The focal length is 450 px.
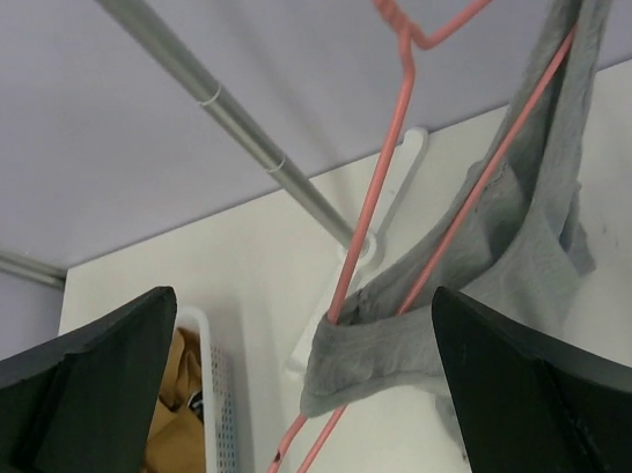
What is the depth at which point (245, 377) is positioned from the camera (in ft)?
2.038

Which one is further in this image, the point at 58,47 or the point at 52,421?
the point at 58,47

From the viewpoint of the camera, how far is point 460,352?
0.126m

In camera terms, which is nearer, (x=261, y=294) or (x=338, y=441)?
(x=338, y=441)

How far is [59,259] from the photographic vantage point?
84.7 centimetres

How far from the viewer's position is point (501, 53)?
531 mm

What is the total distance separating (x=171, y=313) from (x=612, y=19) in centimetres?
58.6

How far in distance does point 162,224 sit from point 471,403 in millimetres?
735

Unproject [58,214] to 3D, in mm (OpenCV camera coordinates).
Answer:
(-412, -35, 712)

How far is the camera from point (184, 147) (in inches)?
23.84

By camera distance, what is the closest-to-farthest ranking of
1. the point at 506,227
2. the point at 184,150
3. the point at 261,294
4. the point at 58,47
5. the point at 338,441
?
the point at 506,227 < the point at 58,47 < the point at 338,441 < the point at 184,150 < the point at 261,294

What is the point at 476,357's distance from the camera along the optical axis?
11.4 centimetres

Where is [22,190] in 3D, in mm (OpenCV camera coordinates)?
(-426, -67, 645)

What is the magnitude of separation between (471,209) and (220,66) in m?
0.351

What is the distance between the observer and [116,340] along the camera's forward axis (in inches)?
4.07

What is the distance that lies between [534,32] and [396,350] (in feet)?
1.513

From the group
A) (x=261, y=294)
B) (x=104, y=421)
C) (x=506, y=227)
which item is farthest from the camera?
(x=261, y=294)

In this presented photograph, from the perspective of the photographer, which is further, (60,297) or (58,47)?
(60,297)

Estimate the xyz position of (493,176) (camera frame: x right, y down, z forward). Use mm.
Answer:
(102, -34, 261)

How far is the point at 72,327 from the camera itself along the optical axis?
0.814 metres

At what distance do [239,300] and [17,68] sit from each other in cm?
39.6

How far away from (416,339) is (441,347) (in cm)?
8.2

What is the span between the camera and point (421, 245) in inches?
9.05
